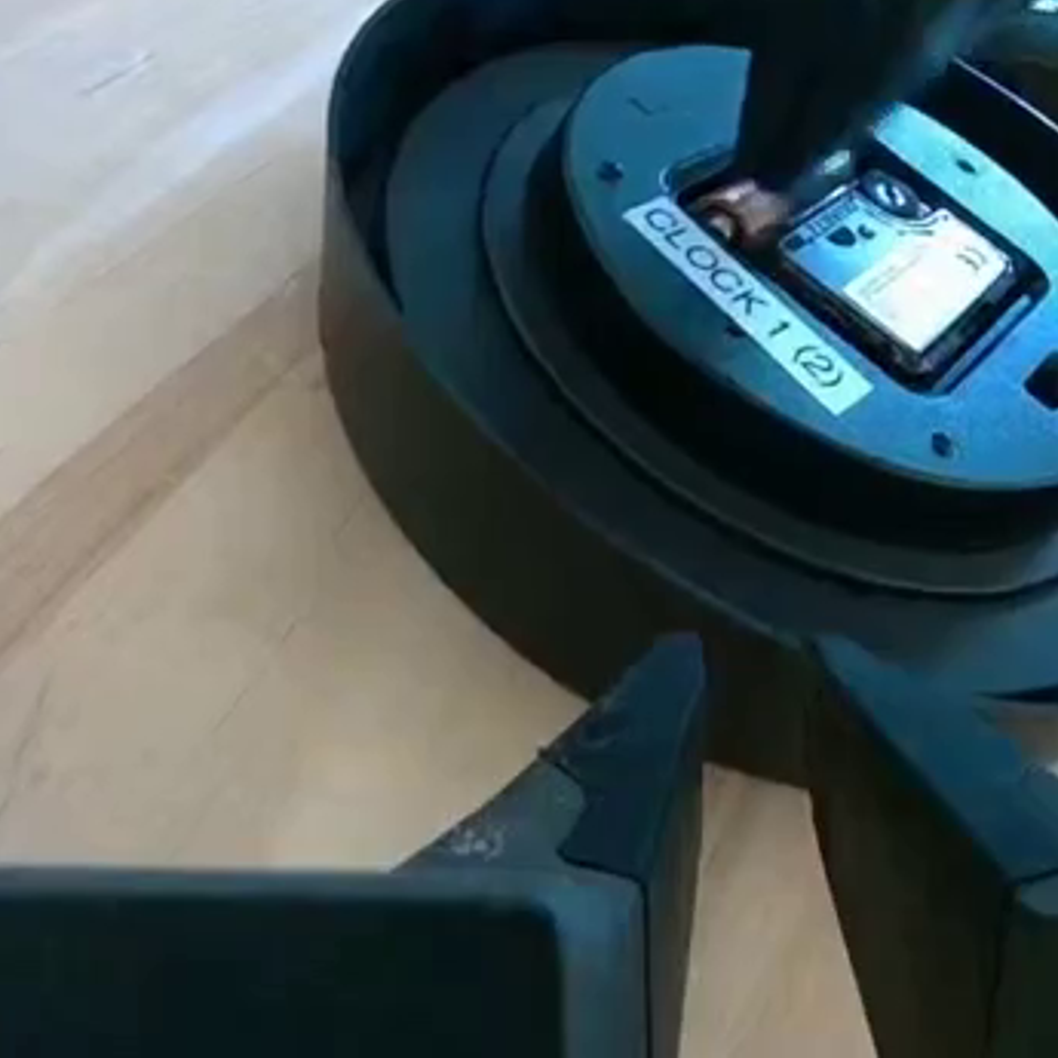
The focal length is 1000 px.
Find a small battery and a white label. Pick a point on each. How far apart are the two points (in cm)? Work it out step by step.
Small battery: pixel (906, 271), depth ≈ 18.2 cm
White label: pixel (746, 302), depth ≈ 16.5 cm
Offset across the image ≈ 3.2 cm
Depth offset = 18.2 − 16.5 = 1.7 cm
Straight-line distance = √(offset across the image² + depth offset²) = √(3.2² + 1.7²) = 3.6 cm
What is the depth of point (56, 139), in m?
0.18
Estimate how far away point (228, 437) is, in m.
0.16
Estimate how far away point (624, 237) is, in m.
0.17
